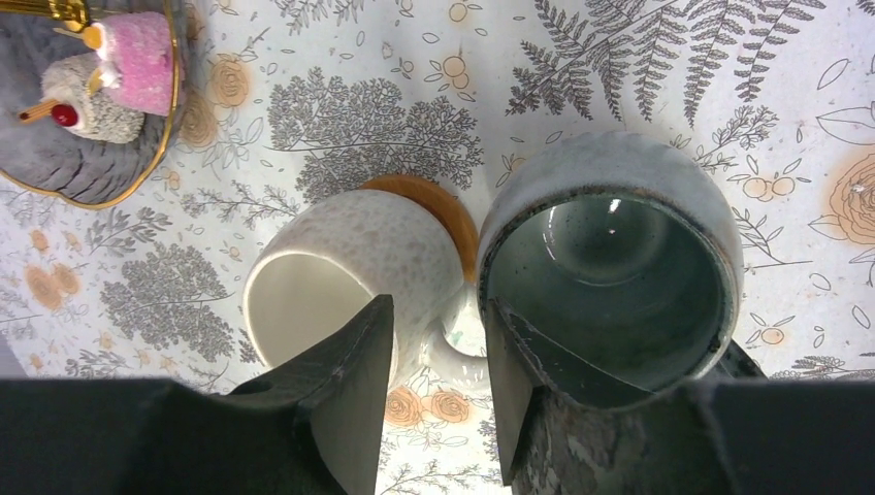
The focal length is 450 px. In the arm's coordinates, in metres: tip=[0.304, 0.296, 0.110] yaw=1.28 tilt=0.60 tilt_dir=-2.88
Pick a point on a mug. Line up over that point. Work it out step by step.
Mug: pixel (365, 246)
Going straight down, the gripper lands at: (506, 218)
Gap right in the image: about -0.039 m
Gap up in the image: about 0.009 m, ignoring height (the point only appears below the landing spot because of the viewpoint)
Image right, in the arm's axes = (cos(yaw), sin(yaw)) = (cos(1.28), sin(1.28)) = (0.287, 0.958)
Image up, in the arm's axes = (-sin(yaw), cos(yaw)) = (-0.958, 0.287)
Move = gap right * image right + gap up * image up = -0.039 * (0.287, 0.958) + 0.009 * (-0.958, 0.287) = (-0.020, -0.035) m
Goal = tip + move = (0.304, 0.296) + (-0.020, -0.035) = (0.284, 0.261) m
Length of the move = sqrt((-0.020)^2 + (-0.035)^2) = 0.040 m
Lined up already (within 0.02 m)? 0.040 >= 0.02, so no
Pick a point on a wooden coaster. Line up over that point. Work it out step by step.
Wooden coaster: pixel (409, 186)
Going straight down, the gripper lands at: (506, 218)
Gap right in the image: about -0.052 m
Gap up in the image: about 0.017 m
Image right, in the arm's axes = (cos(yaw), sin(yaw)) = (cos(1.28), sin(1.28)) = (0.287, 0.958)
Image up, in the arm's axes = (-sin(yaw), cos(yaw)) = (-0.958, 0.287)
Move = gap right * image right + gap up * image up = -0.052 * (0.287, 0.958) + 0.017 * (-0.958, 0.287) = (-0.031, -0.045) m
Goal = tip + move = (0.304, 0.296) + (-0.031, -0.045) = (0.273, 0.251) m
Length of the move = sqrt((-0.031)^2 + (-0.045)^2) = 0.055 m
Lined up already (within 0.02 m)? 0.055 >= 0.02, so no
